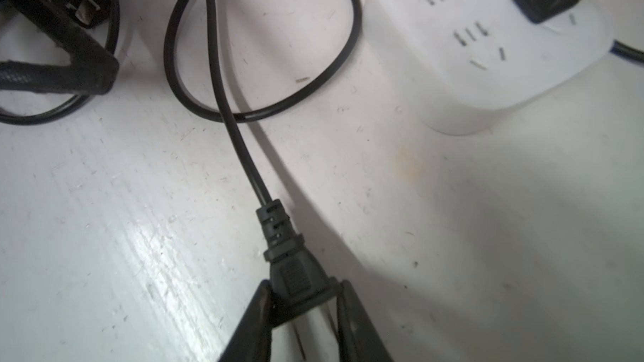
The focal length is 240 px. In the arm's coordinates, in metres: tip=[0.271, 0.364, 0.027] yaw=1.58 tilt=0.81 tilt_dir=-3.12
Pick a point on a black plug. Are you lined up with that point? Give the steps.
Black plug: pixel (303, 288)
Going straight down, the gripper lands at: (306, 292)
Offset right in the picture ≈ -0.001 m
Offset up in the picture ≈ 0.003 m
Picture right, in the arm's axes = (cos(yaw), sin(yaw)) = (cos(1.58), sin(1.58)) = (-0.009, 1.000)
Picture up, in the arm's axes = (-sin(yaw), cos(yaw)) = (-1.000, -0.009)
Move = offset right × picture right + offset up × picture up = -0.001 × (-0.009, 1.000) + 0.003 × (-1.000, -0.009) = (-0.003, -0.001) m
Target = tip + move = (0.271, 0.364) + (-0.003, -0.001) = (0.268, 0.363) m
Distance to move = √((-0.003)² + (-0.001)²) = 0.003 m
Lined up (within 0.02 m)? 0.003 < 0.02, so yes
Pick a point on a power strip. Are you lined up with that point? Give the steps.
Power strip: pixel (468, 59)
Going straight down, the gripper lands at: (306, 292)
Offset right in the picture ≈ 0.073 m
Offset up in the picture ≈ 0.090 m
Picture right, in the arm's axes = (cos(yaw), sin(yaw)) = (cos(1.58), sin(1.58)) = (-0.009, 1.000)
Picture up, in the arm's axes = (-sin(yaw), cos(yaw)) = (-1.000, -0.009)
Move = offset right × picture right + offset up × picture up = 0.073 × (-0.009, 1.000) + 0.090 × (-1.000, -0.009) = (-0.091, 0.072) m
Target = tip + move = (0.271, 0.364) + (-0.091, 0.072) = (0.180, 0.436) m
Distance to move = √((-0.091)² + 0.072²) = 0.116 m
Lined up (within 0.02 m)? 0.116 ≥ 0.02, so no
